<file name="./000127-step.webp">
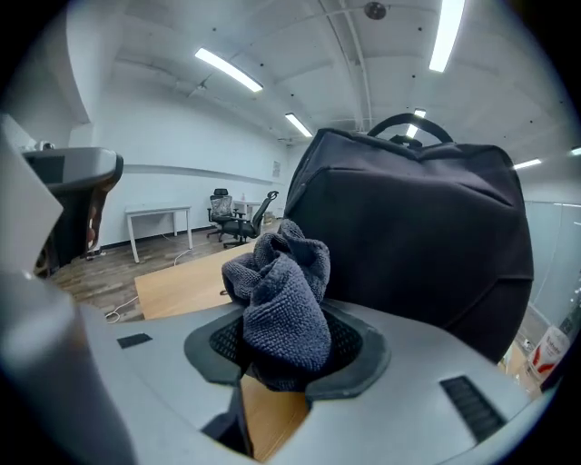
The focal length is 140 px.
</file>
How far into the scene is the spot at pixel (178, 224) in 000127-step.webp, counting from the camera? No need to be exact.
9 ft
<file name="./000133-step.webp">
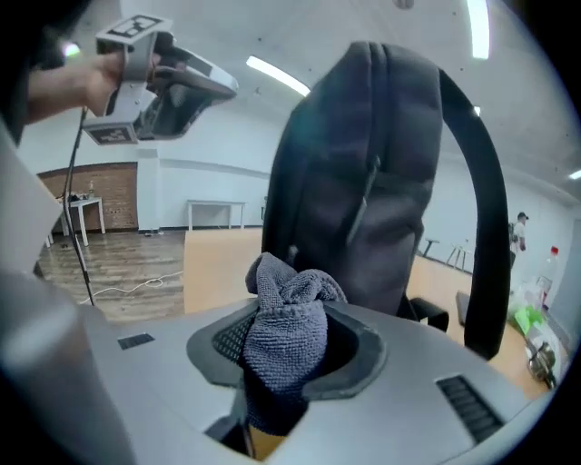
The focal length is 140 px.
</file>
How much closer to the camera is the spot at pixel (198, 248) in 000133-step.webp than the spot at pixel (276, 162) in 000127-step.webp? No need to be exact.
14 ft
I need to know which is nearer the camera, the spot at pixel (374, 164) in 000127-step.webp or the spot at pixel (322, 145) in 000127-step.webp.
the spot at pixel (374, 164) in 000127-step.webp
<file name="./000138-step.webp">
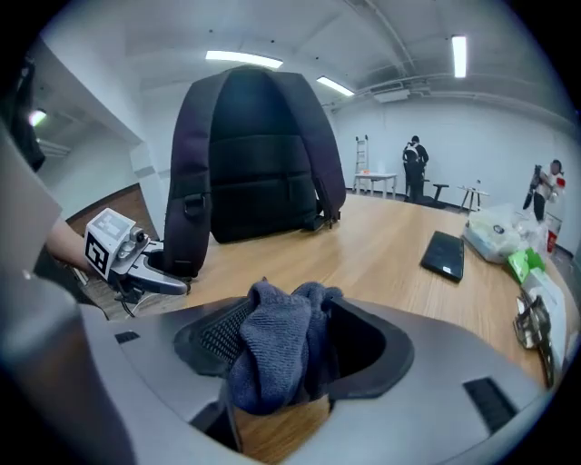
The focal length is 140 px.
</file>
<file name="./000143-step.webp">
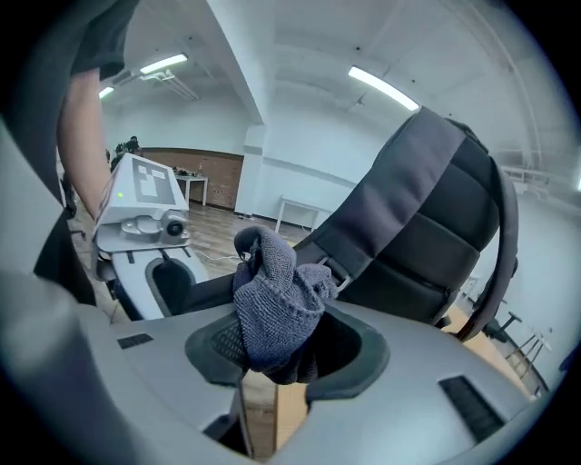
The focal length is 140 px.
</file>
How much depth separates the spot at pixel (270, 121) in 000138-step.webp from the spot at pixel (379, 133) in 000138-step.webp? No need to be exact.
10 ft
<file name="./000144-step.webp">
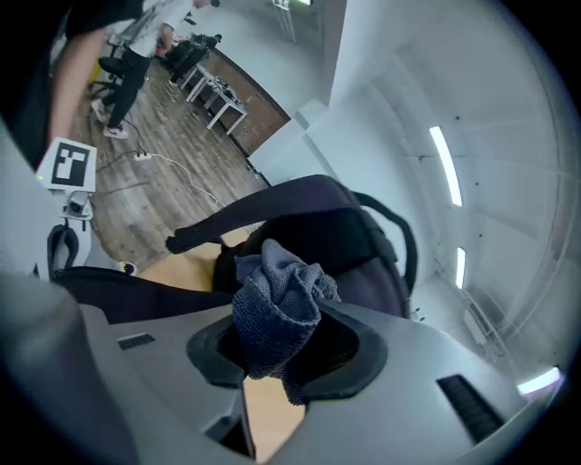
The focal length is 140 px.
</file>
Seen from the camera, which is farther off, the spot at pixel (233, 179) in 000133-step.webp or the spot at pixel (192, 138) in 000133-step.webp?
the spot at pixel (233, 179) in 000133-step.webp
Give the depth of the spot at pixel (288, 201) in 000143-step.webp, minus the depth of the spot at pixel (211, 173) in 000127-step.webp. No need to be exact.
-2 ft
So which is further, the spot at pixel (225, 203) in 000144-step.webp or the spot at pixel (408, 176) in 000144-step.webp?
the spot at pixel (408, 176) in 000144-step.webp
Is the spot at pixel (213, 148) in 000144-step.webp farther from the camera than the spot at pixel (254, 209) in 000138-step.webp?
yes
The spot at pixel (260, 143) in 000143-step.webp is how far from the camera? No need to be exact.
9 ft
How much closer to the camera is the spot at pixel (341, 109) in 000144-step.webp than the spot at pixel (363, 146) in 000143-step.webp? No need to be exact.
2 ft
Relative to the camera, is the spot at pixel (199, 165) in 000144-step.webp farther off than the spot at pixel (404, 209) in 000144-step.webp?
no
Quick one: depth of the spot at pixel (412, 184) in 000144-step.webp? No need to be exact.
8 ft
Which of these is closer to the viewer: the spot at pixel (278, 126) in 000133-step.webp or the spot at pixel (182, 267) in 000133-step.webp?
the spot at pixel (182, 267) in 000133-step.webp
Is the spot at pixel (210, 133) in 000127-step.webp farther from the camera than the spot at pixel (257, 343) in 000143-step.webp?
yes
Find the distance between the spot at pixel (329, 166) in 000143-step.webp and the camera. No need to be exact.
10 ft
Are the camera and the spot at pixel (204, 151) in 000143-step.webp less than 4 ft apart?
no
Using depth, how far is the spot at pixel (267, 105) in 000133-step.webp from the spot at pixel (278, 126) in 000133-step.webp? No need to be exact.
2 ft
